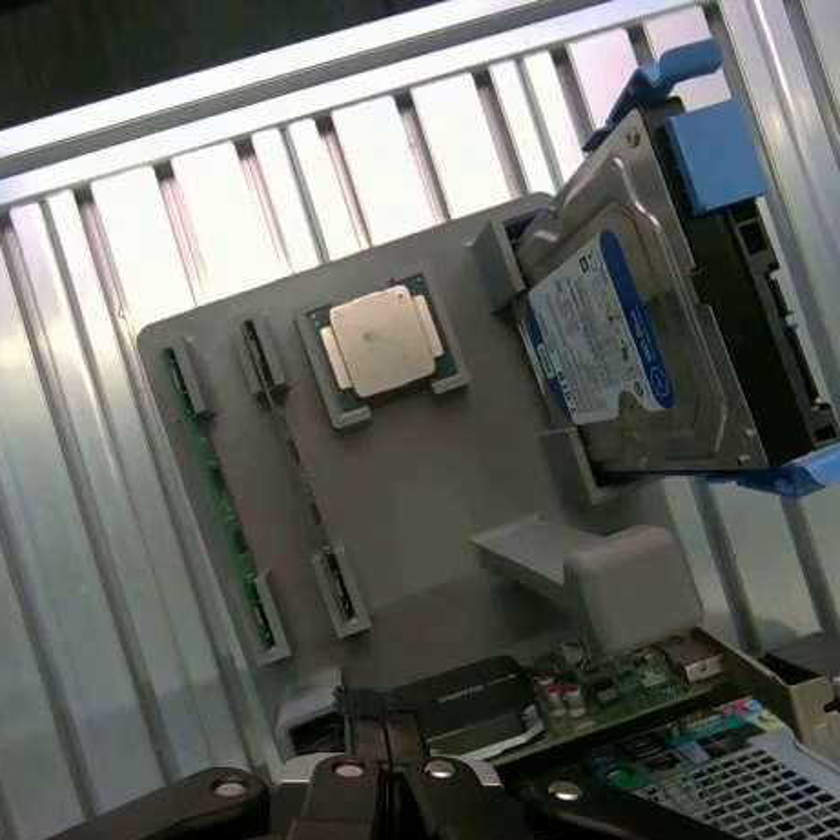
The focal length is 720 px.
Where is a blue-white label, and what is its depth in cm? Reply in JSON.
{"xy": [629, 348], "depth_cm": 23.1}
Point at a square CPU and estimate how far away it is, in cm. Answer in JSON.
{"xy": [383, 348], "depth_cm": 31.7}
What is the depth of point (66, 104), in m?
1.176
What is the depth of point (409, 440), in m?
0.330
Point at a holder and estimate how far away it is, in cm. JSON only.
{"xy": [456, 491], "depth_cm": 33.0}
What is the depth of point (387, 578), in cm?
32.7
